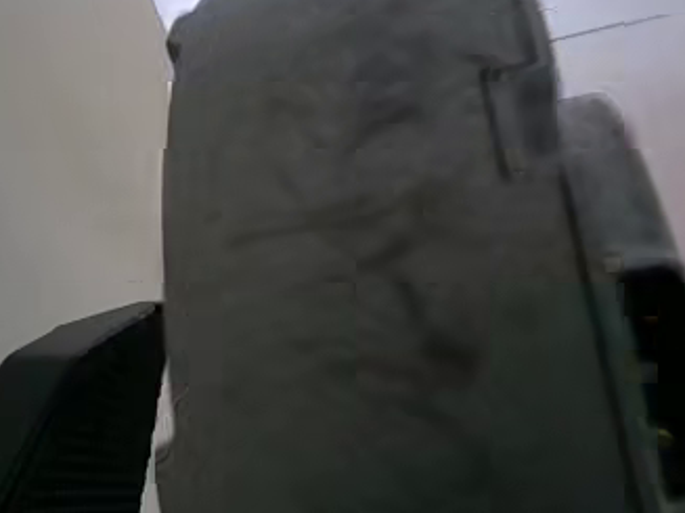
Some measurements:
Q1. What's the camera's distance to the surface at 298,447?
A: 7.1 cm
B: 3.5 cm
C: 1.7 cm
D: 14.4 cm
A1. A

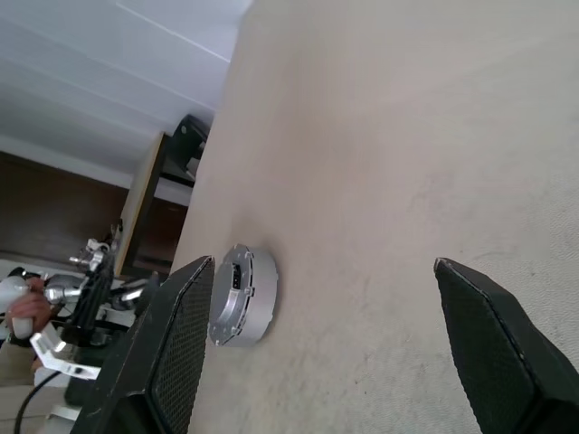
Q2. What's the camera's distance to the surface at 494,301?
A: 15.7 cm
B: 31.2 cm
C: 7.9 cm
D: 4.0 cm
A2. C

